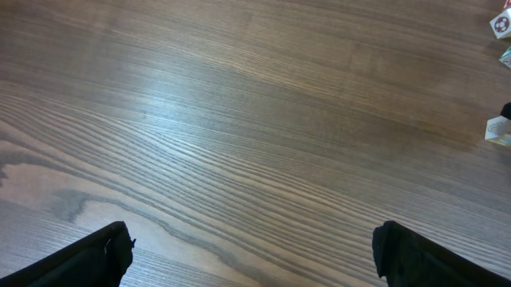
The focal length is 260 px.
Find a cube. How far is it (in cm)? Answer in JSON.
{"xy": [497, 135], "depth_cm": 34.4}
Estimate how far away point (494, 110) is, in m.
0.365
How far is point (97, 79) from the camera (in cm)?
37.8
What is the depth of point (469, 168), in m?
0.348
